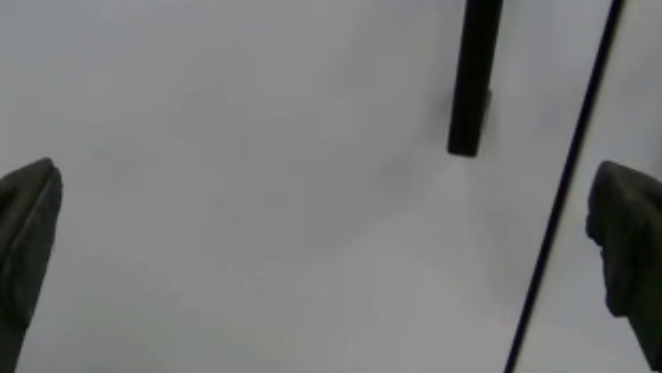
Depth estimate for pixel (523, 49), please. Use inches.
9.6 in.
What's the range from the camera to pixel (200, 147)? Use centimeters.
31.3 cm.
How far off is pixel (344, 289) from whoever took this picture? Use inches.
13.5 in.
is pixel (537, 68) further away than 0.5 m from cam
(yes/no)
No.
